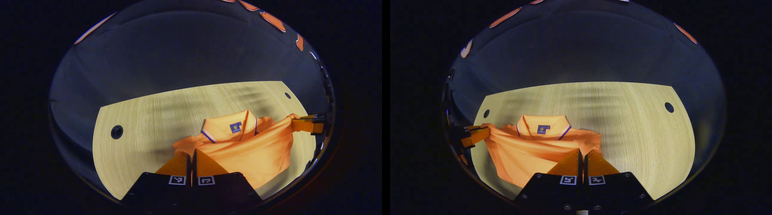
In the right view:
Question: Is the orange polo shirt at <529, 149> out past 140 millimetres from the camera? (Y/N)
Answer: Y.

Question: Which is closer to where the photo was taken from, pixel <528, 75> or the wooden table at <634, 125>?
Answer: The wooden table at <634, 125>.

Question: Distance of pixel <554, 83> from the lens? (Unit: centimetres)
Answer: About 36.4 centimetres.

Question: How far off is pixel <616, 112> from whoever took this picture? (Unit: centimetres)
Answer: About 28.2 centimetres.

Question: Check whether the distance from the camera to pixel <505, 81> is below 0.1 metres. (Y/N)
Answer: N.

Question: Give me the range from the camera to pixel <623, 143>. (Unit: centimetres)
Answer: About 22.3 centimetres.

